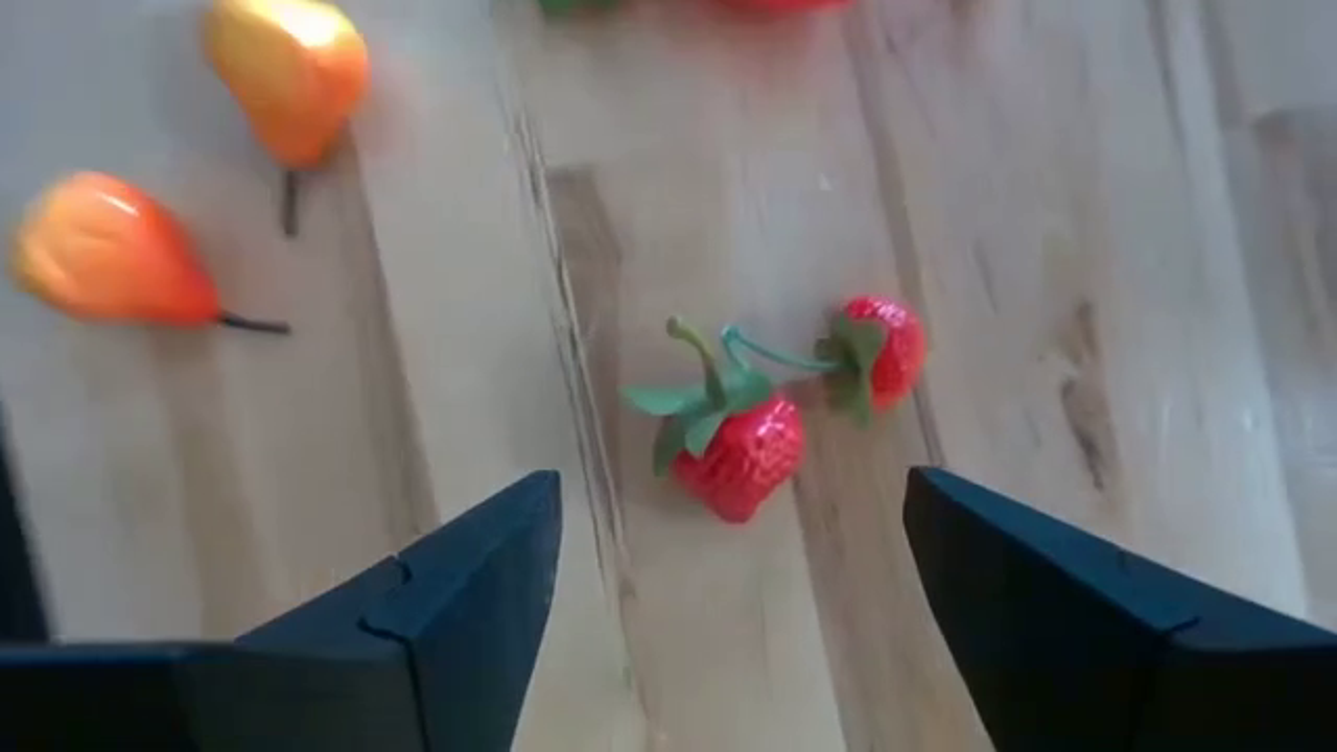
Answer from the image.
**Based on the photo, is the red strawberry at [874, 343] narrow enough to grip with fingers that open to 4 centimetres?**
yes

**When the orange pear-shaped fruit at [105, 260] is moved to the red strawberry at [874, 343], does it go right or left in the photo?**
right

